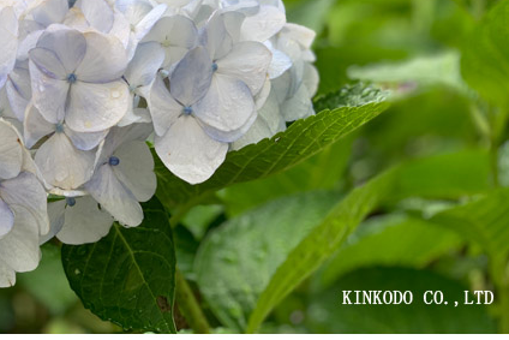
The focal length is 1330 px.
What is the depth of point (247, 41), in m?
0.478
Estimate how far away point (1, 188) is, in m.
0.458
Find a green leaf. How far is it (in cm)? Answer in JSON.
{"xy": [353, 215], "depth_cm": 54.1}
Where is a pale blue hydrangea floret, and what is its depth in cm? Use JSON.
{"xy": [71, 99], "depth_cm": 45.7}
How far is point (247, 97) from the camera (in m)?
0.470
